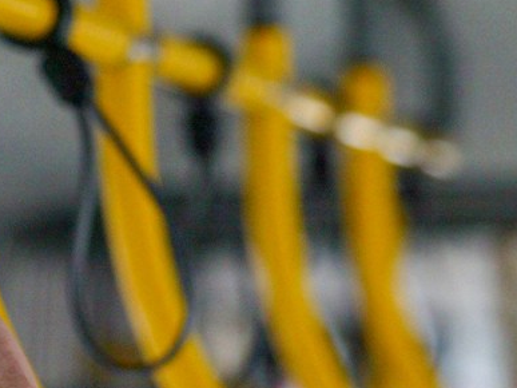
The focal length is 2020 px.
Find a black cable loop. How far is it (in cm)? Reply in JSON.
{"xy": [88, 237], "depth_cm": 123.0}
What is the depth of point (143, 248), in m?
1.28
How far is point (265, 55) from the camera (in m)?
1.45
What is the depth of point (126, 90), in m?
1.24
